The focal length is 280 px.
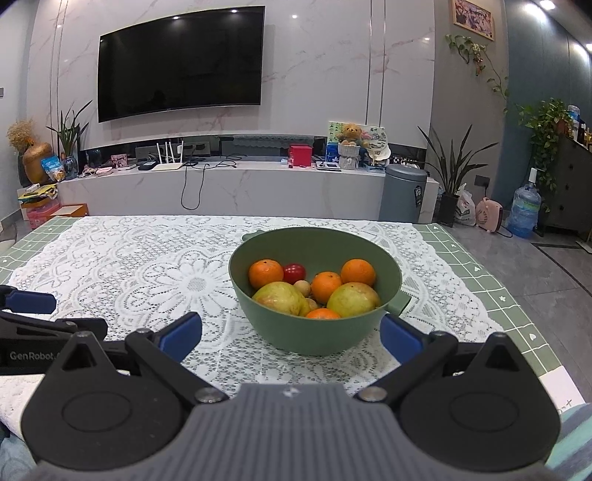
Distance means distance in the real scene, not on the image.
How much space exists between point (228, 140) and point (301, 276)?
1.676m

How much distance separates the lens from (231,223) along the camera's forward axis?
1.986 ft

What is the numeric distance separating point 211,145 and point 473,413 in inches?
78.39

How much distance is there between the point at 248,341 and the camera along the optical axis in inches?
12.15

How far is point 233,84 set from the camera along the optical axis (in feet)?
4.874

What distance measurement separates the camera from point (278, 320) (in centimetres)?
24.4

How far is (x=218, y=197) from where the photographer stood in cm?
166.2

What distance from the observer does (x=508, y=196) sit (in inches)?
75.63

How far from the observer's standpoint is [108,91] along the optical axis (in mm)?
1408

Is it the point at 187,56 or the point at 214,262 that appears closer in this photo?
the point at 214,262

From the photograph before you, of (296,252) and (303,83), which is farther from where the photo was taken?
(303,83)

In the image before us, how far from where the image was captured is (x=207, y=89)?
1.490 m

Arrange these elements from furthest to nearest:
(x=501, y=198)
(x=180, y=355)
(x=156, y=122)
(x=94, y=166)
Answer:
(x=501, y=198), (x=94, y=166), (x=156, y=122), (x=180, y=355)

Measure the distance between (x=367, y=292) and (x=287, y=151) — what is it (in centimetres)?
171.8

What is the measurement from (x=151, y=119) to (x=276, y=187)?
1055 mm

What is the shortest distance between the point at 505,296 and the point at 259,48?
174.9 centimetres

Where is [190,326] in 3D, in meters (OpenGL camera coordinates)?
(-0.046, -0.035, -0.115)

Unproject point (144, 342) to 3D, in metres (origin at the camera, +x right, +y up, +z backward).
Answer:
(-0.047, -0.030, -0.076)

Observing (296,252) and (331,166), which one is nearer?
(296,252)

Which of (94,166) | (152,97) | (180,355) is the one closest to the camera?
(180,355)

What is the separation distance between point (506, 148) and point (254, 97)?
207.0cm

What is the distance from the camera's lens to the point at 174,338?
10.1cm

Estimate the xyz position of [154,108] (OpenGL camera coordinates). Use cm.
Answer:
(-92.2, 94.3, -152.1)
